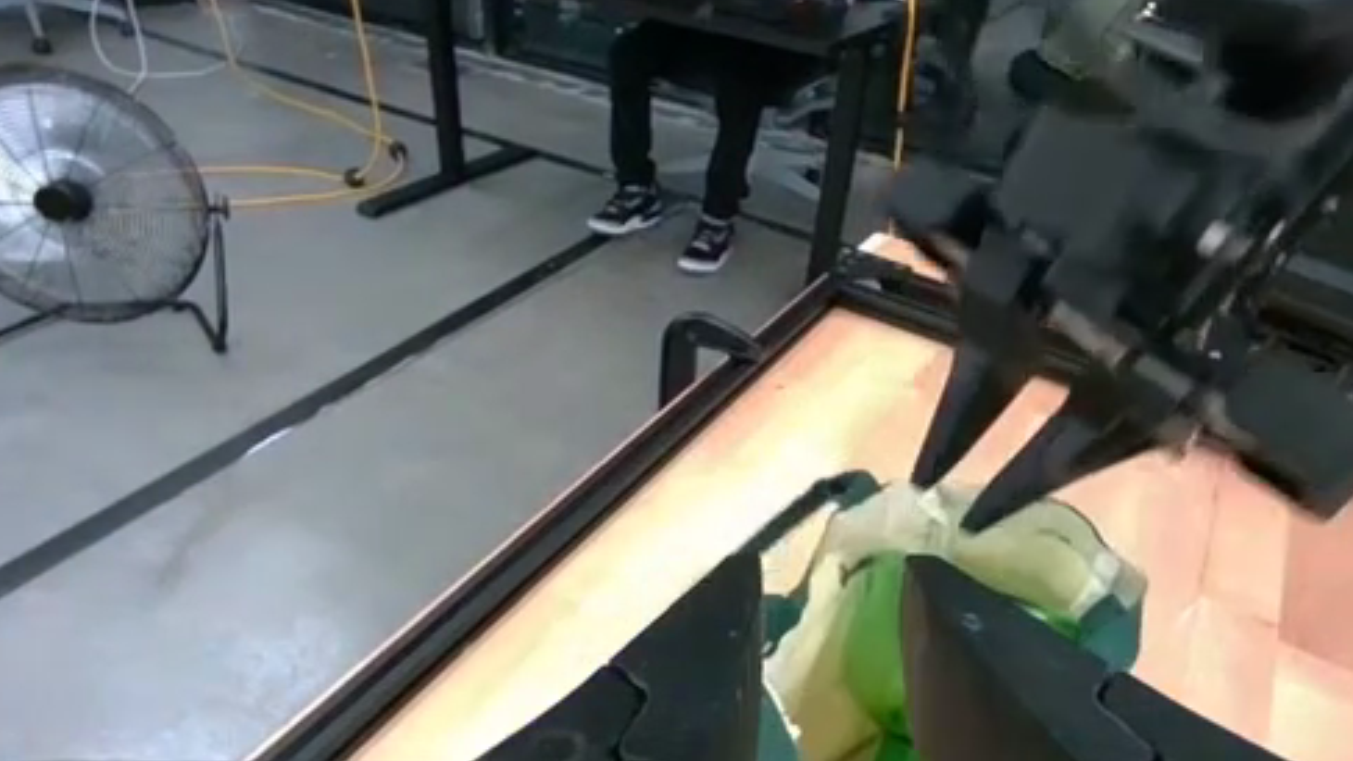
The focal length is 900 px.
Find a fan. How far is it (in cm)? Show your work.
Pixel: (73, 209)
Opposite edges: (71, 321), (74, 74)
Span in the image = √((74 − 71)² + (321 − 74)²) = 247 px
True span ≈ 54.5 cm
Distance from the camera = focal length × true span / span in the image = 900 × 54.5 / 247 = 198.6 cm
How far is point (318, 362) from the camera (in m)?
2.19
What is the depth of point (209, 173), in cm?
301.4
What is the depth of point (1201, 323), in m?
0.28
